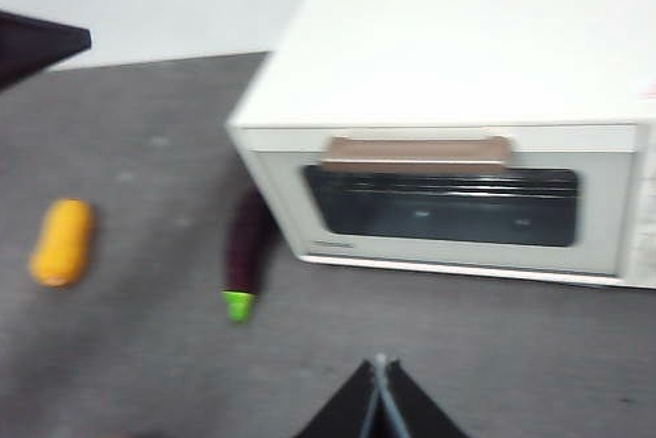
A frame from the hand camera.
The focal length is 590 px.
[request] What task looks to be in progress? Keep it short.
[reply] Unclear, maybe picking up toy food near a toaster oven
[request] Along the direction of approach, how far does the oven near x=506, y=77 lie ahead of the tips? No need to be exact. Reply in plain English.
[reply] In the pointing direction, the distance still to close between the jaws and the oven near x=506, y=77 is 33 centimetres.
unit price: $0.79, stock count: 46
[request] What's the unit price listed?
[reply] $0.79
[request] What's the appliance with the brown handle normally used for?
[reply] It's normally used to toast, bake or heat food.
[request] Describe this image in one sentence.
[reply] A white toaster oven with a brown handle sits on a grey surface, with a dark purple toy eggplant with a green end and a yellow-orange object to its left.
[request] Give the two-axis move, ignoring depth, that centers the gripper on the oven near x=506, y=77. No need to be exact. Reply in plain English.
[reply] Lining up the fingers on the oven near x=506, y=77 means moving them 8 centimetres right and 4 centimetres up.
